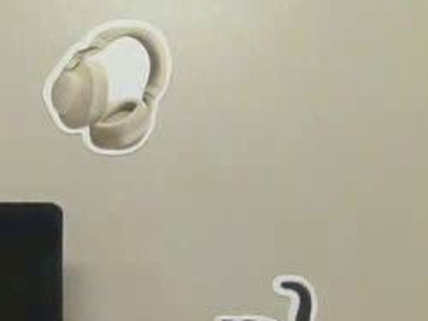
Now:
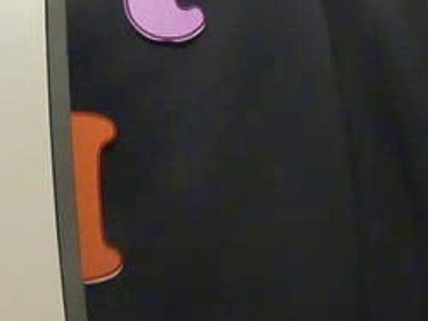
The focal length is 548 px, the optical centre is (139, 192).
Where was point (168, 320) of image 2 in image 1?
out of view
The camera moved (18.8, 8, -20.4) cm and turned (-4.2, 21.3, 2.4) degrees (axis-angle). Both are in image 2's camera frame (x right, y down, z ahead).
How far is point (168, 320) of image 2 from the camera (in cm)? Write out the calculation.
In image 1: out of view, so can't triangulate
Depth by eye: about 90.7 cm
